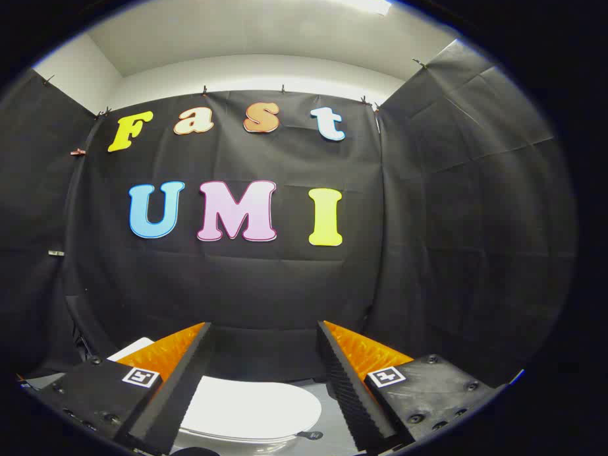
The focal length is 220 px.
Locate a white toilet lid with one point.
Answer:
(250,410)

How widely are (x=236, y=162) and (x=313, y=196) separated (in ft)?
1.400

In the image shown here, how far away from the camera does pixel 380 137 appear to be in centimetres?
130.7

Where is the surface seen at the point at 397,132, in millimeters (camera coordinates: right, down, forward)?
(618, -690, 1164)

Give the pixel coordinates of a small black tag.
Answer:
(310,435)

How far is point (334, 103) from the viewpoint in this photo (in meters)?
1.316

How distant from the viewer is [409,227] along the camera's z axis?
1.019 meters

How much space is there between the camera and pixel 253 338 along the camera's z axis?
2.843 feet

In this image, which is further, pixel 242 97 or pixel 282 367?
pixel 242 97

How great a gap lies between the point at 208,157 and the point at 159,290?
0.799m

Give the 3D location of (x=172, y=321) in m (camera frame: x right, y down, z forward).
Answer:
(-0.614, 0.515, 0.805)

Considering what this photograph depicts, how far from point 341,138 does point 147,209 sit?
1.178 meters

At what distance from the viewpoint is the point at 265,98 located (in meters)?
1.190

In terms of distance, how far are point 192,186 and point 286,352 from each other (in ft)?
3.411

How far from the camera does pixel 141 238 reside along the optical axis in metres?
0.814

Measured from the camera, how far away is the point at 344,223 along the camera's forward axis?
104.3 centimetres

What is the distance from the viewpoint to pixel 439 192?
0.863 m

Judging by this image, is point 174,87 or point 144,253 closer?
point 144,253
